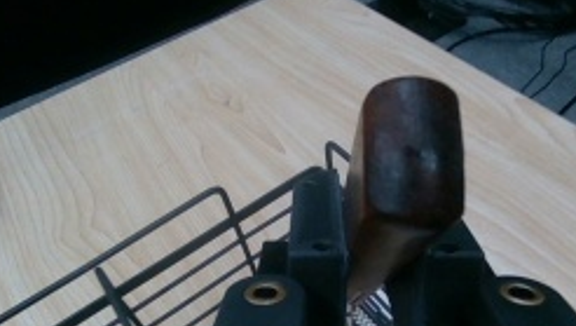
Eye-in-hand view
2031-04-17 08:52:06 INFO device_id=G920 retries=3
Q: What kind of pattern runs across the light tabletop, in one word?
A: Woodgrain
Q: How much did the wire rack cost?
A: Can't tell from the photo.
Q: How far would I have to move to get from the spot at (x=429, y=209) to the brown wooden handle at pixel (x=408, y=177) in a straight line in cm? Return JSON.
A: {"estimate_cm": 0.5}
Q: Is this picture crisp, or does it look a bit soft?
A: It looks a bit soft and blurry, with little fine detail.
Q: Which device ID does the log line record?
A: G920
